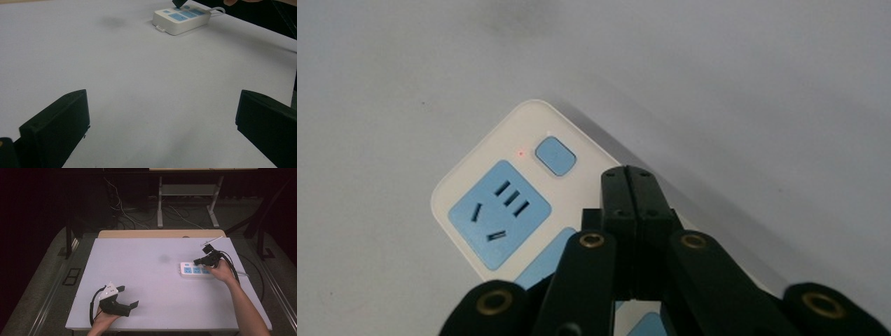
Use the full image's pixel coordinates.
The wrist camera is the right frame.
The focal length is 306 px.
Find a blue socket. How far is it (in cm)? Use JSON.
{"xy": [497, 213], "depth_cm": 12.3}
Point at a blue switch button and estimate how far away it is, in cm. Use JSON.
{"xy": [555, 154], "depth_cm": 12.7}
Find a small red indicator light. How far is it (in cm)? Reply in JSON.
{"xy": [520, 153], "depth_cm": 13.0}
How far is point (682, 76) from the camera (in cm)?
15.9
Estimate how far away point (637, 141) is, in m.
0.15
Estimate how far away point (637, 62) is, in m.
0.17
